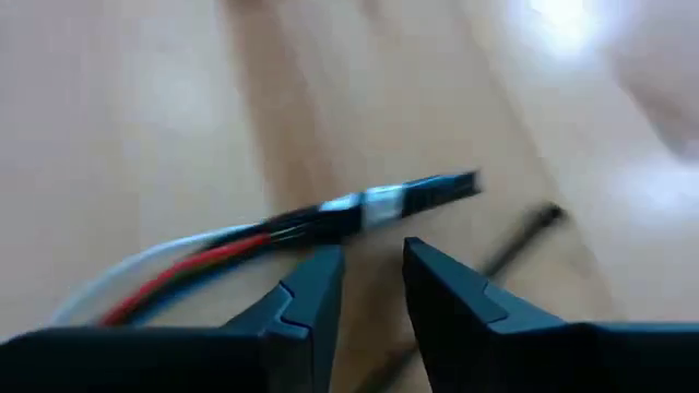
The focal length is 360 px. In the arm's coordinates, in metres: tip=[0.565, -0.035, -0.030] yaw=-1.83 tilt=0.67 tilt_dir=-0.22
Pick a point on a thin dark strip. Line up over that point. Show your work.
Thin dark strip: pixel (522, 236)
Where the gripper would land: (382, 256)
Offset right in the image ≈ 0.040 m
Offset up in the image ≈ 0.005 m
Image right, in the arm's axes = (cos(yaw), sin(yaw)) = (cos(-1.83), sin(-1.83)) = (-0.256, -0.967)
Image up, in the arm's axes = (-sin(yaw), cos(yaw)) = (0.967, -0.256)
Move = offset right × image right + offset up × image up = 0.040 × (-0.256, -0.967) + 0.005 × (0.967, -0.256) = (-0.005, -0.040) m
New position = tip + move = (0.565, -0.035) + (-0.005, -0.040) = (0.560, -0.075) m
Length of the move = √((-0.005)² + (-0.040)²) = 0.040 m
Already lined up (within 0.02 m)? 0.040 ≥ 0.02, so no
